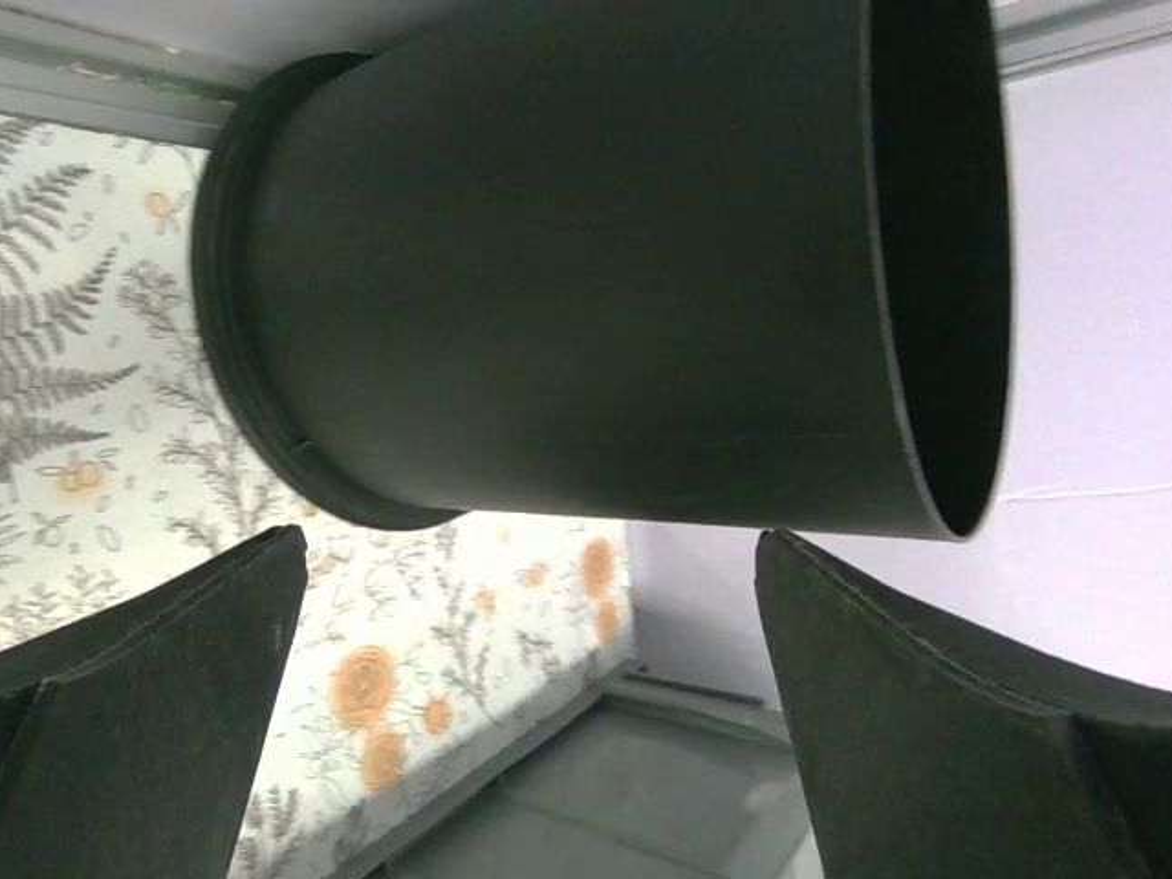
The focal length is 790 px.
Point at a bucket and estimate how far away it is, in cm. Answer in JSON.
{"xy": [588, 277], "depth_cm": 21.1}
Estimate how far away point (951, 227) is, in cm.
33.4
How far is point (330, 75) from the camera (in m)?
0.33
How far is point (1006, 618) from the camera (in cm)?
44.2
